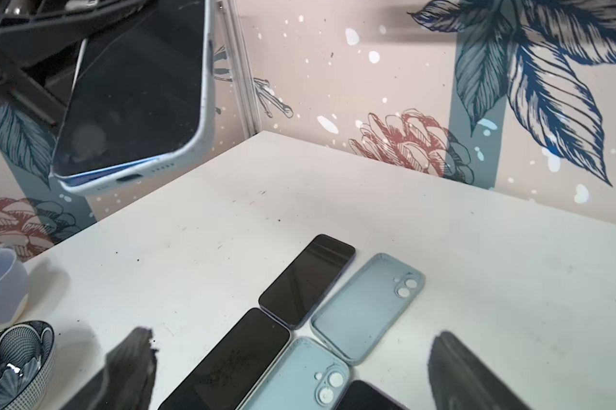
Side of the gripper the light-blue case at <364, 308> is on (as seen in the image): right
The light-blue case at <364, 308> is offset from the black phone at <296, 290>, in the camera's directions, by 8 centimetres right, 1 centimetre down and 3 centimetres back.
